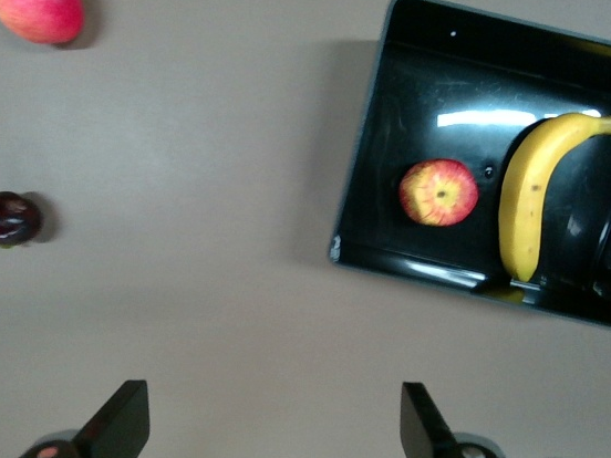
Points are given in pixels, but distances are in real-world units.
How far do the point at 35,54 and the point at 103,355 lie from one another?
359mm

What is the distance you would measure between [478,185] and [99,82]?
1.441 ft

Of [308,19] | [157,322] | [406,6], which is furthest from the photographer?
[157,322]

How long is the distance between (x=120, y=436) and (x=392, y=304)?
0.41m

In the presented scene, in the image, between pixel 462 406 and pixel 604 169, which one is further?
pixel 462 406

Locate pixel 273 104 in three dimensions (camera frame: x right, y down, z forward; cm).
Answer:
(-3.5, -13.7, 47.6)

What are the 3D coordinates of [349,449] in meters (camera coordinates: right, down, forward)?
(0.056, 0.281, 0.535)

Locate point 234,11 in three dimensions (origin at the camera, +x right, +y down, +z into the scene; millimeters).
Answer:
(-77, -233, 464)

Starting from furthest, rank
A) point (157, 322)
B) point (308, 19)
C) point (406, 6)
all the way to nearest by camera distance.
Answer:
point (157, 322) → point (308, 19) → point (406, 6)

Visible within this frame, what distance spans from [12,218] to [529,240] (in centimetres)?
55.2

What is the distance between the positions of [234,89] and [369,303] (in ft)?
0.95

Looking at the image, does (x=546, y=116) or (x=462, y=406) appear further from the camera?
(x=462, y=406)

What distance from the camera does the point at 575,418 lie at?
519 millimetres

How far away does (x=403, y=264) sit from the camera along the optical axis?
49.0 cm

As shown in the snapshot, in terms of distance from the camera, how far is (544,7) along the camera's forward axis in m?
0.45

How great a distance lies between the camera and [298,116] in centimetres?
47.7

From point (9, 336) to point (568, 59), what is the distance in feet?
2.29

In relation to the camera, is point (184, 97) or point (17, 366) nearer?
point (184, 97)

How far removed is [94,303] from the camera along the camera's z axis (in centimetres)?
51.7

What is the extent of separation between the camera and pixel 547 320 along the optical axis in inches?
19.78

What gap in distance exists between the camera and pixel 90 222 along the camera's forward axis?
50.2cm

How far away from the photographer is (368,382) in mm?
520

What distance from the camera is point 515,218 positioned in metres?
0.45
